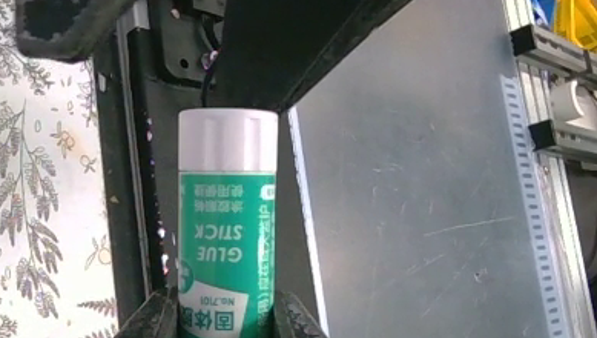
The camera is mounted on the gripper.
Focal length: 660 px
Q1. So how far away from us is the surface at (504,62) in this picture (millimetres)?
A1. 755mm.

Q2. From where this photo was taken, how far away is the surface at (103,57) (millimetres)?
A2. 379mm.

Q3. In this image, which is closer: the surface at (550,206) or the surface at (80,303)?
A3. The surface at (80,303).

